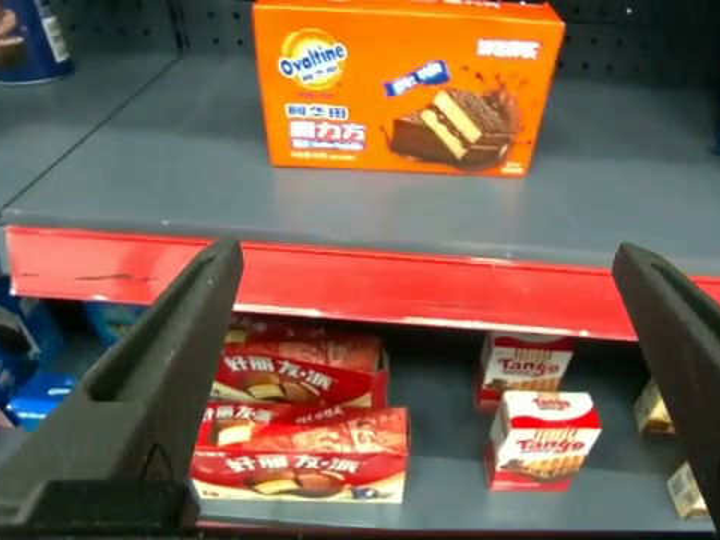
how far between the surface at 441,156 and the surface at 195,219 156 mm.
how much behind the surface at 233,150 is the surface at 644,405 259 mm.
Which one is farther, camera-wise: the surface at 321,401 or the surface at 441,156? The surface at 321,401.
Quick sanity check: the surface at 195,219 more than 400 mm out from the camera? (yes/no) No.
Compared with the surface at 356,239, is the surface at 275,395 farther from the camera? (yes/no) Yes.
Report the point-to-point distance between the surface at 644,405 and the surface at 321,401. 414 mm.
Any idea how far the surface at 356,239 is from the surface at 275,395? 406 mm.
